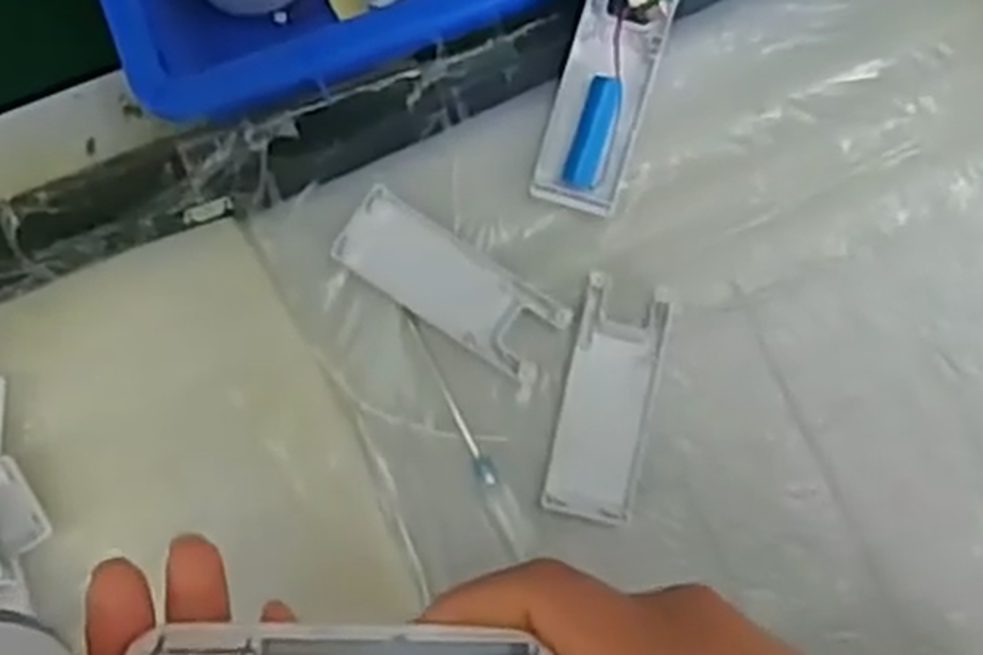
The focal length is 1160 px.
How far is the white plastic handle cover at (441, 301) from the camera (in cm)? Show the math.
Opposite edges: (337, 236), (536, 378)
Real size ≈ 11.0 cm
Size in the image = √((536 - 337)² + (378 - 236)²) = 244 px
Depth = focal length · real size / size in the image = 1160 · 11.0 / 244 = 52.3 cm
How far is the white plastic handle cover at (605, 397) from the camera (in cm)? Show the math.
Opposite edges: (608, 276), (559, 512)
Real size ≈ 10.6 cm
Size in the image = √((608 - 559)² + (512 - 276)²) = 241 px
Depth = focal length · real size / size in the image = 1160 · 10.6 / 241 = 51.0 cm
